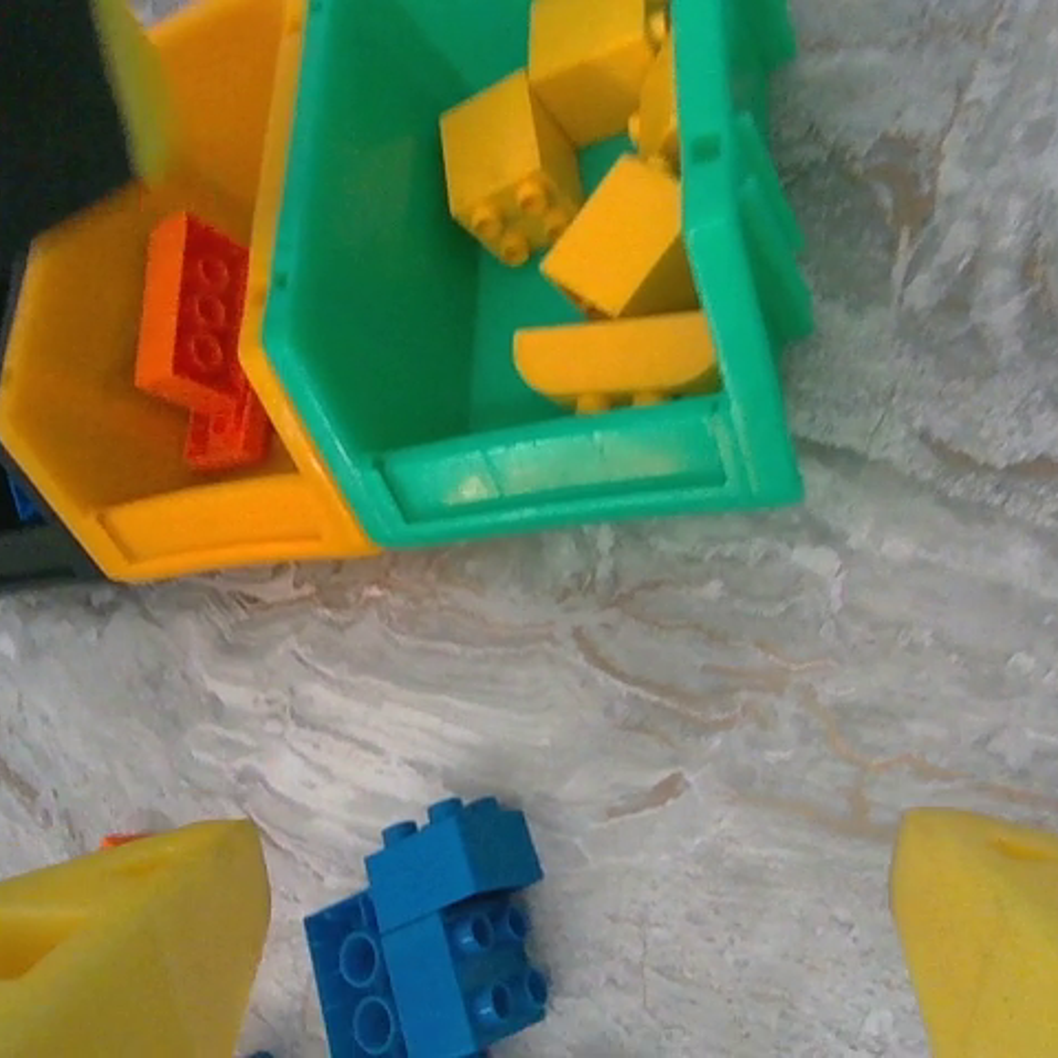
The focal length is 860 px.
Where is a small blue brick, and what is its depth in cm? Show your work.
Pixel: (474, 849)
Edge pixels: (370, 882), (527, 830)
Span in pixels = sqrt((527 - 370)^2 + (882 - 830)^2) = 165 px
Physical span: about 4.2 cm
Distance from the camera = focal length * physical span / span in pixels = 860 * 4.2 / 165 = 21.9 cm
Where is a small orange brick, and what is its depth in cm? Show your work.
Pixel: (197, 265)
Edge pixels: (185, 407), (201, 220)
Span in pixels = sqrt((201 - 185)^2 + (407 - 220)^2) = 188 px
Physical span: about 6.7 cm
Distance from the camera = focal length * physical span / span in pixels = 860 * 6.7 / 188 = 30.6 cm
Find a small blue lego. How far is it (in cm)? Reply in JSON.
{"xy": [441, 981], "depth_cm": 20.2}
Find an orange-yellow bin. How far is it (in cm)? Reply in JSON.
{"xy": [98, 446], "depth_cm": 29.1}
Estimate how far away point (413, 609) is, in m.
0.273
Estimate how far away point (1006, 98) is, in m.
0.219
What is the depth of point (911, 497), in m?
0.206
